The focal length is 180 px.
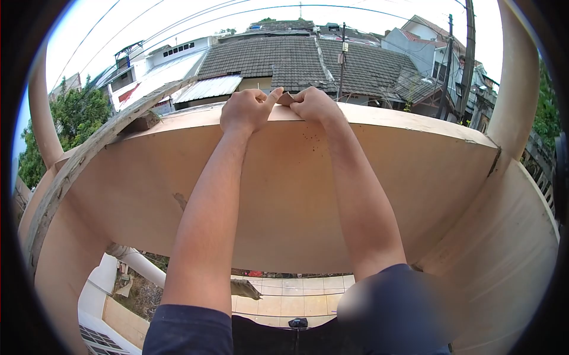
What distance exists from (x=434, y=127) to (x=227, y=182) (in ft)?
1.765

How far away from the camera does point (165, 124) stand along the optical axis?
1.353 feet

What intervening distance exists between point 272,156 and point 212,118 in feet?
0.581

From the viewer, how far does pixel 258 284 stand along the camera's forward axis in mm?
3213

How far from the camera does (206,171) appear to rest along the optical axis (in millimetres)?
257

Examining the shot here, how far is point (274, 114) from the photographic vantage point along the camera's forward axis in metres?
0.417

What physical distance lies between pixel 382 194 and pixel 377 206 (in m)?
0.024

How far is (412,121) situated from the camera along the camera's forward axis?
1.318 feet

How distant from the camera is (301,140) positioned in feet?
1.298

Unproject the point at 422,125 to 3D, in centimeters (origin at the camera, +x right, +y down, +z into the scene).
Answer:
(35.7, -14.1, 38.3)

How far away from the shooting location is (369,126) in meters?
0.366

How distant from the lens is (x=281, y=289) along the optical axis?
299.5 cm

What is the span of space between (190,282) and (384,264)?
25.8 centimetres

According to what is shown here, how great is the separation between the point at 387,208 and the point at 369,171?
0.219 feet

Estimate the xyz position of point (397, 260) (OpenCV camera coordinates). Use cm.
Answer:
(16.3, 12.7, 22.2)

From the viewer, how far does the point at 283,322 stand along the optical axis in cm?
230.0

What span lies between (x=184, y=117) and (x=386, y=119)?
0.556 meters

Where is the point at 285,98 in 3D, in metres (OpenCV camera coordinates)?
(-0.012, -0.194, 0.414)
